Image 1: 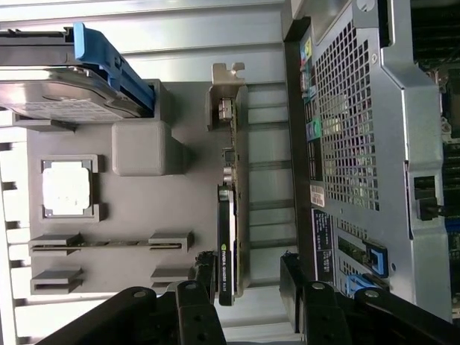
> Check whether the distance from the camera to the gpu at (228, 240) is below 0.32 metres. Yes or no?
yes
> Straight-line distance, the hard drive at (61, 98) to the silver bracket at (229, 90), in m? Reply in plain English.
Looks like 0.104 metres.
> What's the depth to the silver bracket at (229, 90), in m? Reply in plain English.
0.190 metres, roughly.
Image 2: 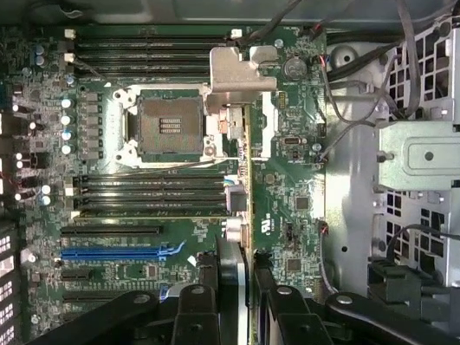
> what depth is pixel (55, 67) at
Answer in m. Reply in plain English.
Its depth is about 0.297 metres.
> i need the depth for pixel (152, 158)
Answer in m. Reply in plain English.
Close to 0.307 metres.
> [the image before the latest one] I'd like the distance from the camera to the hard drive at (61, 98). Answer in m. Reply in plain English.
Estimated at 0.181 metres.
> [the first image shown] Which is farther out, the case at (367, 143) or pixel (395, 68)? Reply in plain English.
The case at (367, 143) is the farther one.
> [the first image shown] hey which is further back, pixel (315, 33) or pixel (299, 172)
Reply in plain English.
Pixel (299, 172) lies farther out.
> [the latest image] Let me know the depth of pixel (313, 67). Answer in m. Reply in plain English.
0.313 metres or so.
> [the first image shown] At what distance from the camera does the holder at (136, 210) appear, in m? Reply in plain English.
Looks like 0.290 metres.
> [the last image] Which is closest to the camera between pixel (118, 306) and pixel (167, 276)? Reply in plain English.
Pixel (118, 306) is nearer the lens.
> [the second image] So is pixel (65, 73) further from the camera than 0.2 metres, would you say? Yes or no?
yes
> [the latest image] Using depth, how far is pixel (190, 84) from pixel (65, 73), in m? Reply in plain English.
0.113 metres
